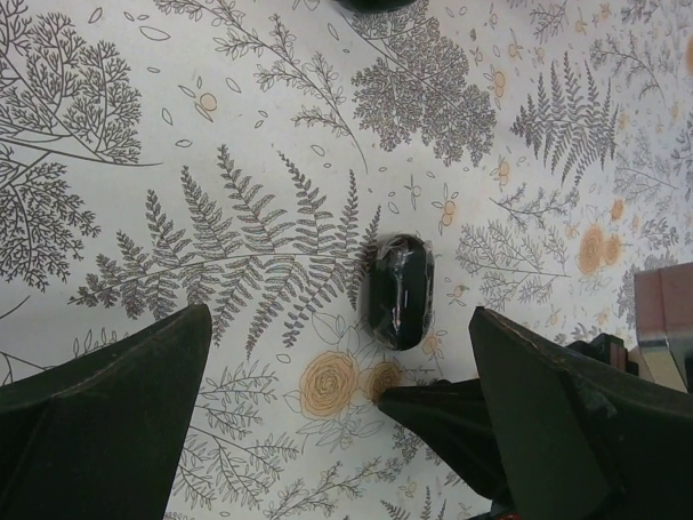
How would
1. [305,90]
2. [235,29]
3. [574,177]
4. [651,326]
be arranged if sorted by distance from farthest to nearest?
[574,177] > [305,90] > [235,29] > [651,326]

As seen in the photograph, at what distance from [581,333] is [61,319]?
0.417 m

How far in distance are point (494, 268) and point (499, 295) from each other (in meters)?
0.023

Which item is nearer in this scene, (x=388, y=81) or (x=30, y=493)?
(x=30, y=493)

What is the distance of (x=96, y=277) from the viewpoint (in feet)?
0.586

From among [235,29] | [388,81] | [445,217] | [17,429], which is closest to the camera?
[17,429]

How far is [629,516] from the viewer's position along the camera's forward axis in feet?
0.233

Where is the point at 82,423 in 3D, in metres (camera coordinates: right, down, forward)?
(-0.047, 0.029, 0.078)

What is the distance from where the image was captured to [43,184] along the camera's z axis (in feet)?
0.540

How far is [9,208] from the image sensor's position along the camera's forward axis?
16.0 cm

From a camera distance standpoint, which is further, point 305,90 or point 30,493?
point 305,90

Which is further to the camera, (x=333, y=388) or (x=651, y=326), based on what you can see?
(x=333, y=388)

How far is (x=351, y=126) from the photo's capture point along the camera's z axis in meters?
0.239

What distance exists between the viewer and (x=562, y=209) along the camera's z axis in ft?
1.213

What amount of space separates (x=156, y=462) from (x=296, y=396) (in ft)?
0.447

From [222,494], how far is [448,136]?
0.241 meters

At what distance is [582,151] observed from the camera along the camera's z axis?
14.81 inches

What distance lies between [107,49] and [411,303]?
0.182 meters

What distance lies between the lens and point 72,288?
174 mm

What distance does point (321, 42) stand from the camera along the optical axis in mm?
223

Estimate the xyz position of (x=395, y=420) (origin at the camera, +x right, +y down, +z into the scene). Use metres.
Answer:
(0.030, 0.097, 0.270)

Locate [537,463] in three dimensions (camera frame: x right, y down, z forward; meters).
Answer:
(0.043, 0.046, 0.100)

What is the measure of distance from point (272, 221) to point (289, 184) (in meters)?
0.020
